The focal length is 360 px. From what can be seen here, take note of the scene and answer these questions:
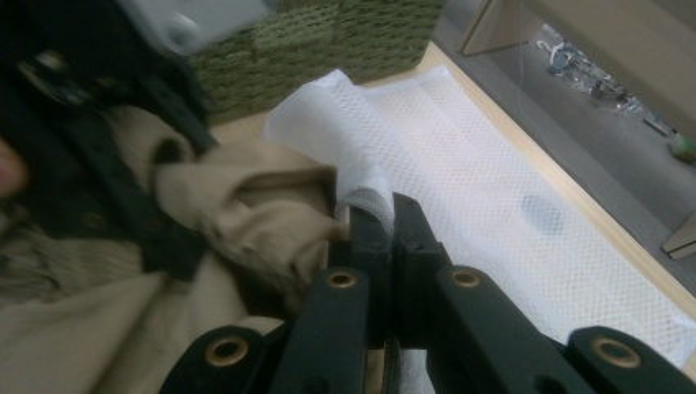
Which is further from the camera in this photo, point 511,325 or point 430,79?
point 430,79

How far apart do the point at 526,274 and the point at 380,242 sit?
290 millimetres

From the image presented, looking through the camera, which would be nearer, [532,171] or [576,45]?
[532,171]

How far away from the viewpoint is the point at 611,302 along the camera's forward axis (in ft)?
1.075

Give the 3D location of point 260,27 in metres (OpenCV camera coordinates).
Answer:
(-0.067, -0.130, 0.273)

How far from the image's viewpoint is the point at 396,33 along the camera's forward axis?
1.214ft

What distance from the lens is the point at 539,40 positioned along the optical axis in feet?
5.928

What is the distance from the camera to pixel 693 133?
1.163m

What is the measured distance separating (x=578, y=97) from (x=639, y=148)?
0.335 meters

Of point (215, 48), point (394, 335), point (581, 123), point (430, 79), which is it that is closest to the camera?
point (394, 335)

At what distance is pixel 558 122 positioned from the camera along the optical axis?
150.7cm

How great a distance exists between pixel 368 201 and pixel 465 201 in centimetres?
27.1

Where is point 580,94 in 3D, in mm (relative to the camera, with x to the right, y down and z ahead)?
(1088, -478, 1654)

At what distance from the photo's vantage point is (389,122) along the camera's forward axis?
0.379m

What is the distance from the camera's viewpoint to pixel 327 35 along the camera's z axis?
319mm

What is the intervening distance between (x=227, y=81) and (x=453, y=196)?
0.231 meters

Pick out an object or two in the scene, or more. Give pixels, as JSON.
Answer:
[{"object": "white mesh bag", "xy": [493, 189]}]

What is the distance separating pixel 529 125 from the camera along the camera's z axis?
4.751 feet
